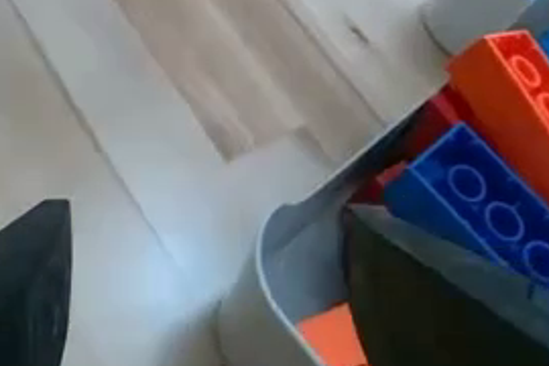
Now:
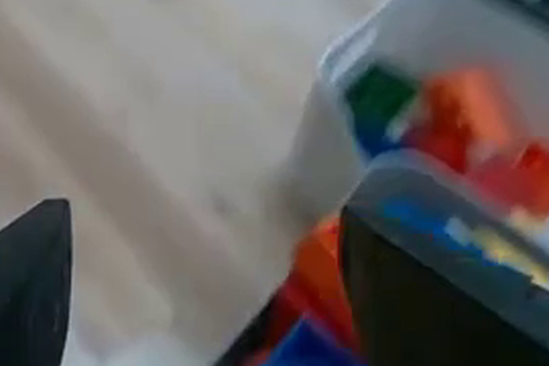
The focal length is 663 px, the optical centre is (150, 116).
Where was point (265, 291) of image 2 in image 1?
[399, 115]
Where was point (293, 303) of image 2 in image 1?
[444, 114]
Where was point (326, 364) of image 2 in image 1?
[479, 167]
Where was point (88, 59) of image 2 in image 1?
out of view
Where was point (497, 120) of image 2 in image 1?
out of view
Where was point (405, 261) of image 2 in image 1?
on the gripper
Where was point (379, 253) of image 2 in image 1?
on the gripper
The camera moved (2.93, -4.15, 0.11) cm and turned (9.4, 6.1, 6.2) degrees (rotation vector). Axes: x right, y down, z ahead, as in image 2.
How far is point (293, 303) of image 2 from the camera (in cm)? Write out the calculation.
In image 1: (444, 114)
Lens distortion: small
With the camera's turn undone = (444, 114) rotated by (-9.4, -6.1, -6.2) degrees = (369, 194)
Disparity in y = 194 - 303 = -109 px
Pixels from centre = 194 - 116 = 78 px
Depth = (focal length · move down - pixels from centre · move ahead) / disparity = (663 · (-4.15) - 78 · 0.11) / (-109) = (-2751.45 - 8.58) / (-109) = -2760.03 / (-109) = 25.3 cm
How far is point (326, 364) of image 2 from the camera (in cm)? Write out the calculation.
In image 1: (479, 167)
Lens distortion: small
With the camera's turn undone = (479, 167) rotated by (-9.4, -6.1, -6.2) degrees = (410, 242)
Disparity in y = 242 - 364 = -122 px
Pixels from centre = 242 - 116 = 126 px
Depth = (focal length · move down - pixels from centre · move ahead) / disparity = (663 · (-4.15) - 126 · 0.11) / (-122) = (-2751.45 - 13.86) / (-122) = -2765.31 / (-122) = 22.7 cm
